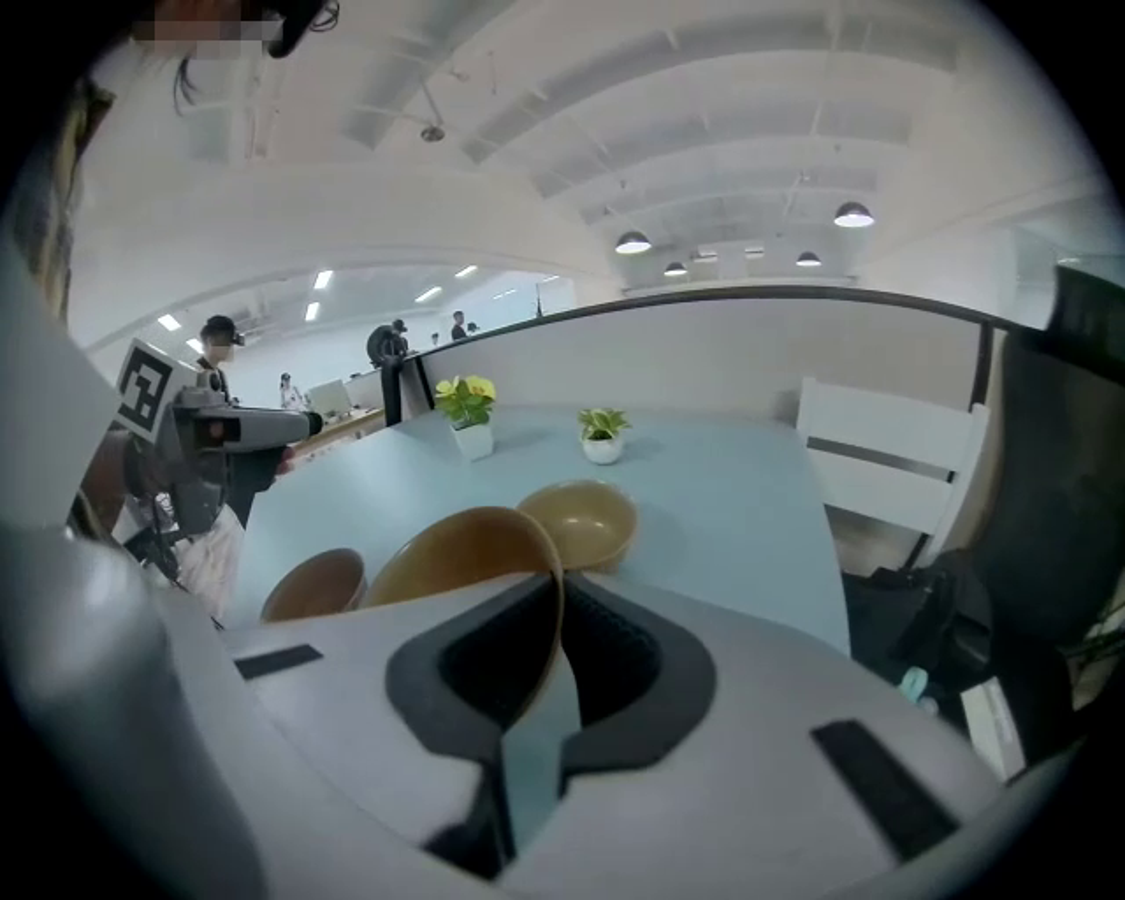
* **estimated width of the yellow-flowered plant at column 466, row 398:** 3.9 inches
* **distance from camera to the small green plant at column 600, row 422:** 14.8 inches
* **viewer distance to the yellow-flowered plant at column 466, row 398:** 17.3 inches
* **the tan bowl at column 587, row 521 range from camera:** 10.4 inches
